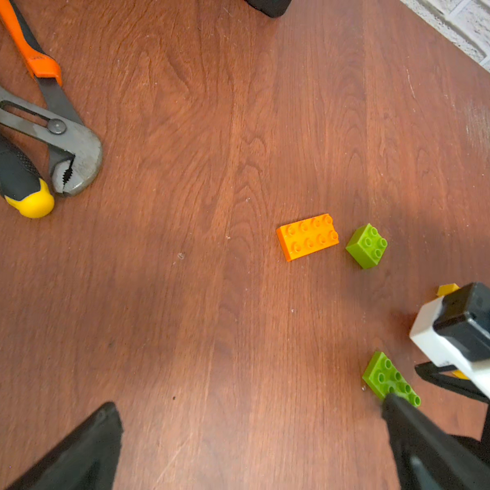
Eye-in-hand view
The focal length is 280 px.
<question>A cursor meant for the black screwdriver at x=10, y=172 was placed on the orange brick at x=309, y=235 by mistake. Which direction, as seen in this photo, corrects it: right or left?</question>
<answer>Left</answer>
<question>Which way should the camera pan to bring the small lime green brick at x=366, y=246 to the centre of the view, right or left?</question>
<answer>Right</answer>
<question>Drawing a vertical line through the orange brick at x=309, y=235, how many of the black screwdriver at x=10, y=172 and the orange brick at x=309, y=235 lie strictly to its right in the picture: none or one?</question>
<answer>None</answer>
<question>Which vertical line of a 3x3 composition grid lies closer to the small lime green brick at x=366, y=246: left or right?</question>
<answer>Right</answer>
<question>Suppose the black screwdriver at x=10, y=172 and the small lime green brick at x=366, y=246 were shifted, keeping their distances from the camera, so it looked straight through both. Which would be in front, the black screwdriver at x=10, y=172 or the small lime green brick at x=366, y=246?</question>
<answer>The black screwdriver</answer>
